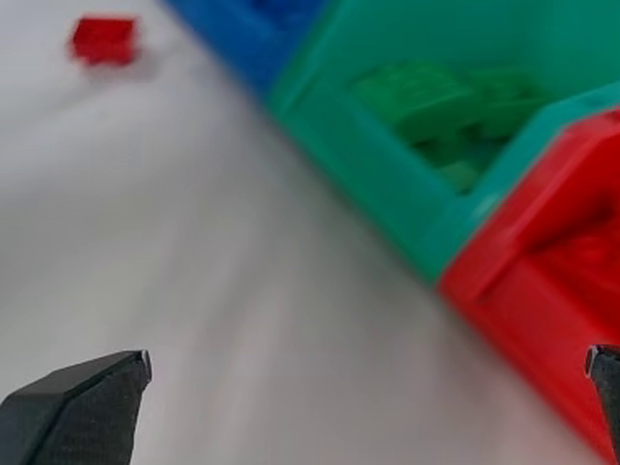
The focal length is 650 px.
Suppose the green block @ (421,98) stays put and the red block @ (101,39) is blown toward it. Would the red block @ (101,39) drift to the right in the photo?
=> yes
Is this statement false or true: the red block @ (101,39) is not to the right of the green block @ (421,98)?
=> true
